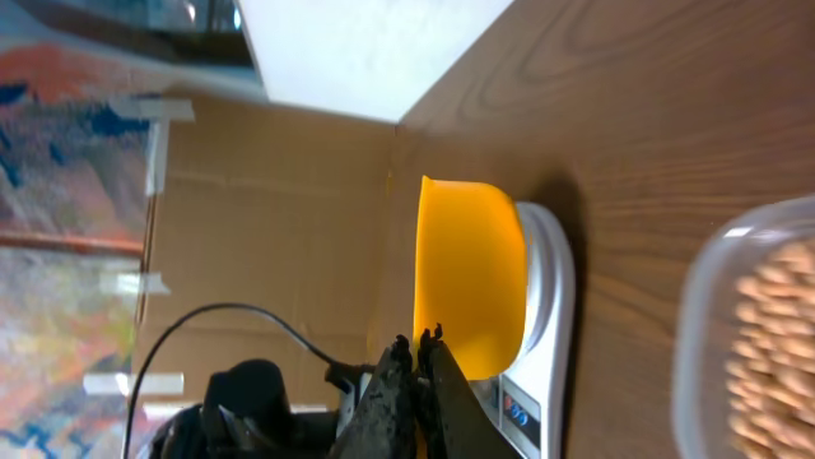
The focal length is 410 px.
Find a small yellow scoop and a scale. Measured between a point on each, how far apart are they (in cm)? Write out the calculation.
Small yellow scoop: pixel (471, 246), depth ≈ 11.4 cm
Scale: pixel (518, 395), depth ≈ 36.1 cm
Gap in the image plane ≈ 16.5 cm
Depth gap = 36.1 - 11.4 = 24.7 cm
Distance = √(gap in the image plane² + depth gap²) = √(16.5² + 24.7²) = 29.7 cm
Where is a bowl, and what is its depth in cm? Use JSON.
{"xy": [779, 223], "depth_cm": 13.4}
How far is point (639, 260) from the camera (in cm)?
27.6
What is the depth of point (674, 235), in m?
0.252
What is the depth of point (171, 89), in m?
1.054
